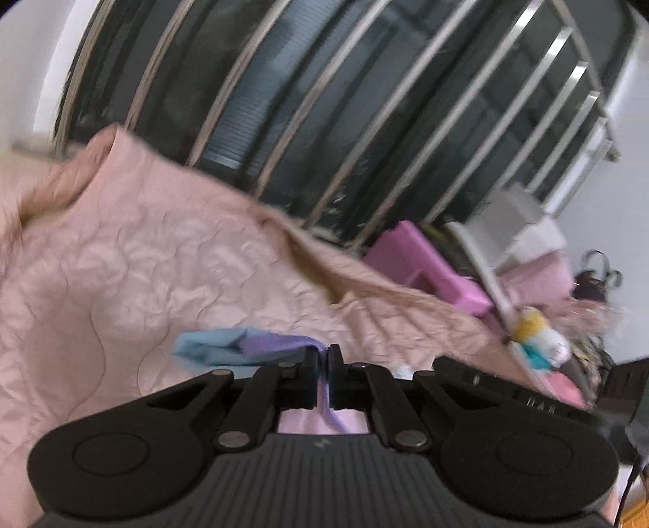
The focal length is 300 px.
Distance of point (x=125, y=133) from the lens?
0.336 metres.
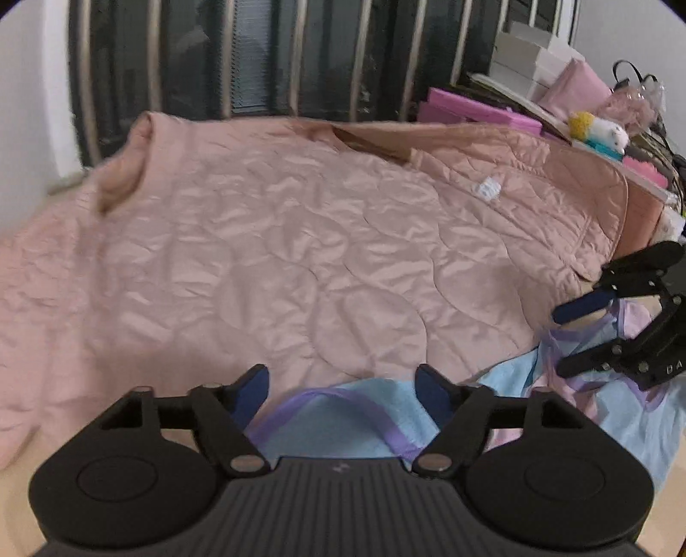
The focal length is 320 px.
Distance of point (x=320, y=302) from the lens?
0.246 metres.
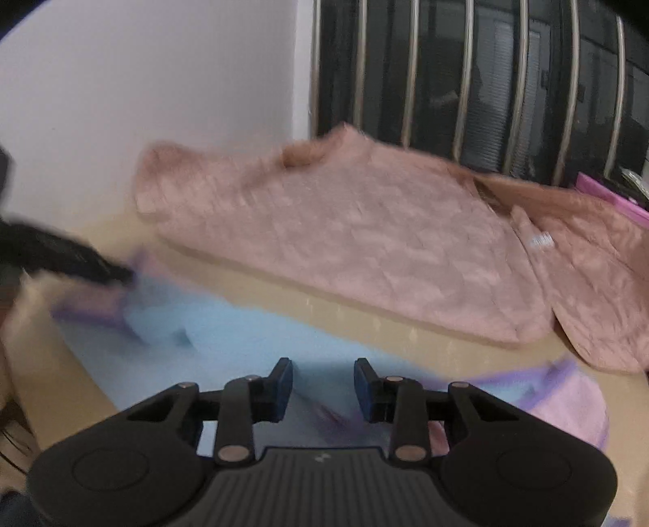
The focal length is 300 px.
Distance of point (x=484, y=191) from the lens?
0.561 metres.
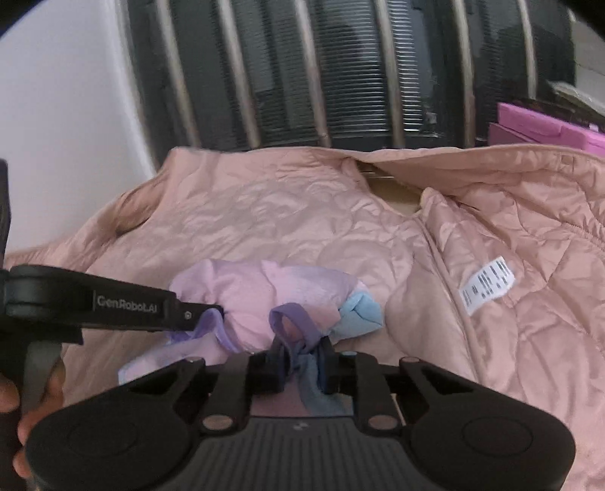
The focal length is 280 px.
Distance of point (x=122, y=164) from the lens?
0.596 metres.
